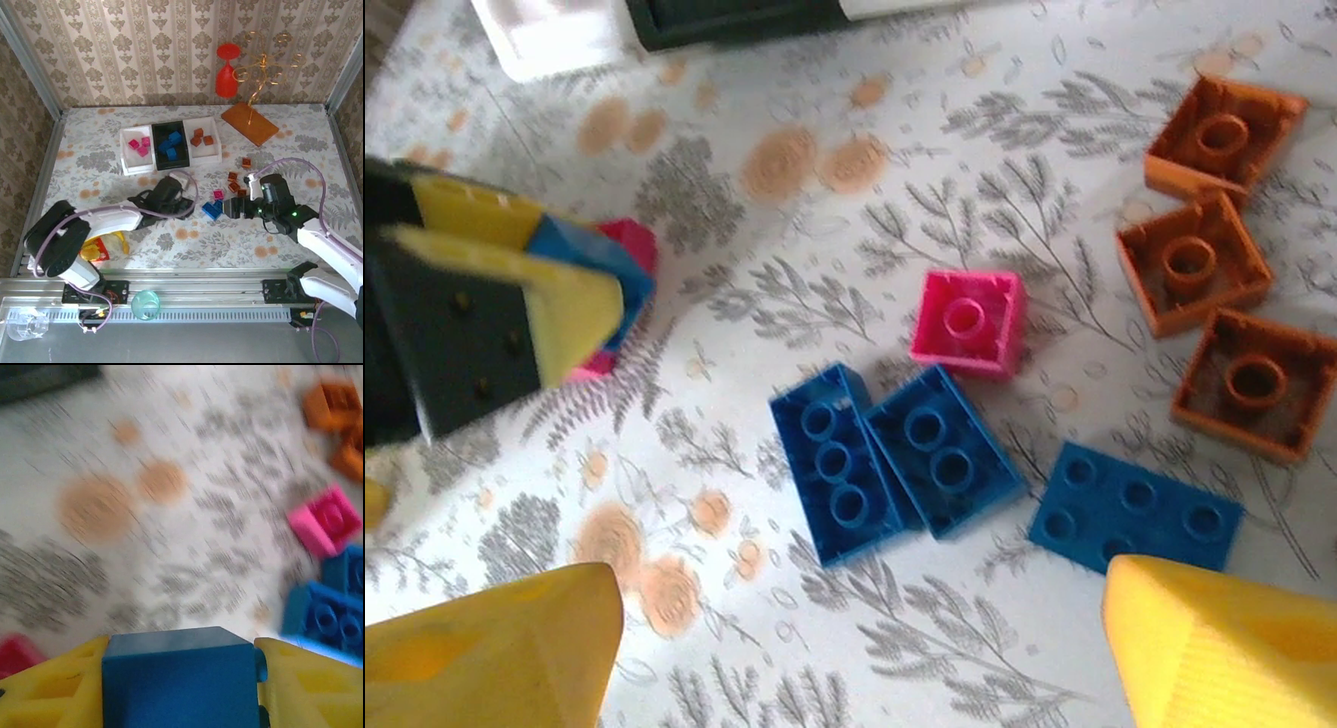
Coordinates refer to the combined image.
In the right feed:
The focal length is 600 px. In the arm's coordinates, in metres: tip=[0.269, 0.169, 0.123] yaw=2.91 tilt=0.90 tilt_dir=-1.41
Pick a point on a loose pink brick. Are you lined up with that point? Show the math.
Loose pink brick: pixel (967, 322)
Spot straight below the gripper: (1013, 587)
Error right in the picture ≈ -0.002 m
Error up in the picture ≈ 0.085 m
Picture right, in the arm's axes = (cos(yaw), sin(yaw)) = (cos(2.91), sin(2.91)) = (-0.973, 0.230)
Picture up, in the arm's axes = (-sin(yaw), cos(yaw)) = (-0.230, -0.973)
Move = error right * picture right + error up * picture up = -0.002 * (-0.973, 0.230) + 0.085 * (-0.230, -0.973) = (-0.018, -0.083) m
New position = tip + move = (0.269, 0.169) + (-0.018, -0.083) = (0.251, 0.086) m
Distance to move = sqrt((-0.018)^2 + (-0.083)^2) = 0.085 m
Lined up (within 0.02 m)? 0.085 >= 0.02, so no
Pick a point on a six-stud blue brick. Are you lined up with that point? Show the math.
Six-stud blue brick: pixel (1132, 510)
Spot straight below the gripper: (1013, 587)
Error right in the picture ≈ 0.039 m
Error up in the picture ≈ 0.018 m
Picture right, in the arm's axes = (cos(yaw), sin(yaw)) = (cos(2.91), sin(2.91)) = (-0.973, 0.230)
Picture up, in the arm's axes = (-sin(yaw), cos(yaw)) = (-0.230, -0.973)
Move = error right * picture right + error up * picture up = 0.039 * (-0.973, 0.230) + 0.018 * (-0.230, -0.973) = (-0.042, -0.009) m
New position = tip + move = (0.269, 0.169) + (-0.042, -0.009) = (0.227, 0.160) m
Distance to move = sqrt((-0.042)^2 + (-0.009)^2) = 0.043 m
Lined up (within 0.02 m)? 0.043 >= 0.02, so no
